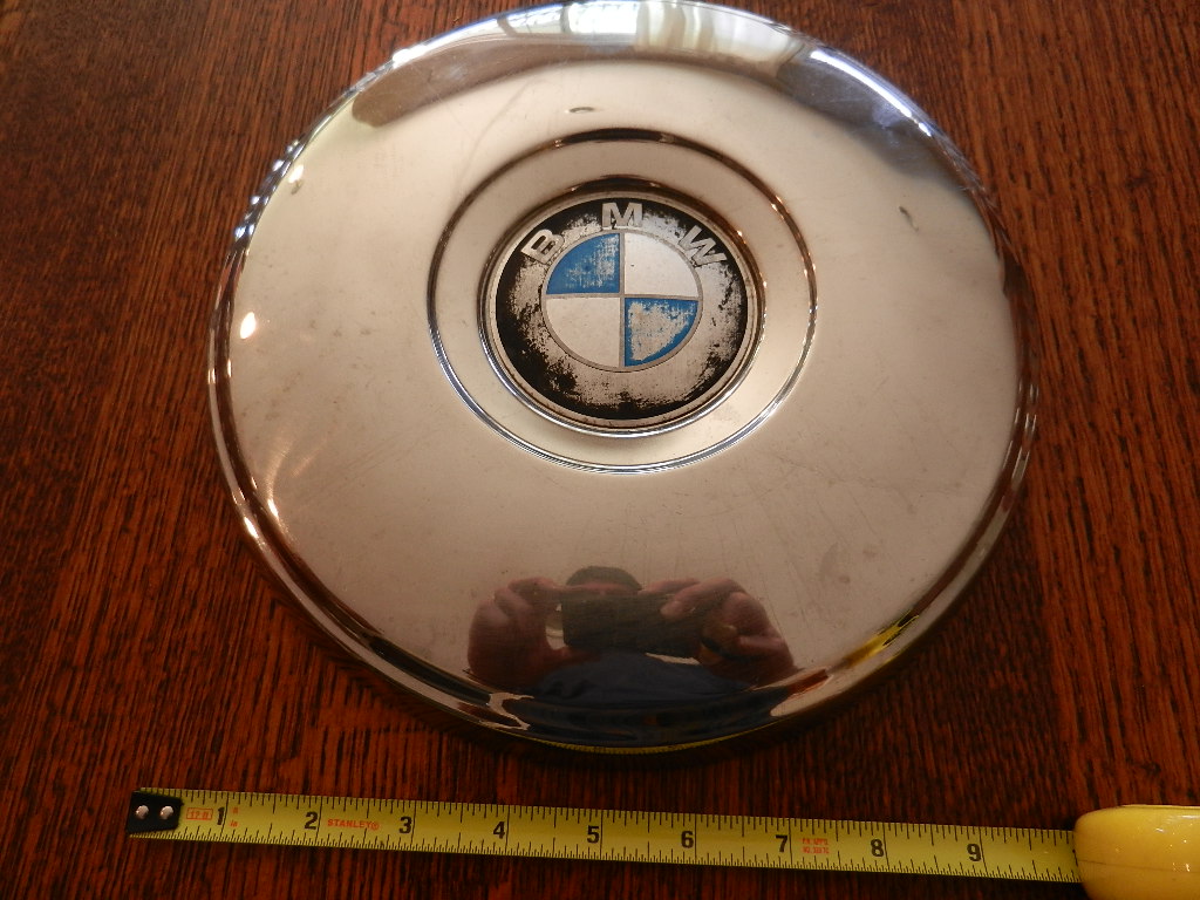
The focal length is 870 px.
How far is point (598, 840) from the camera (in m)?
0.232
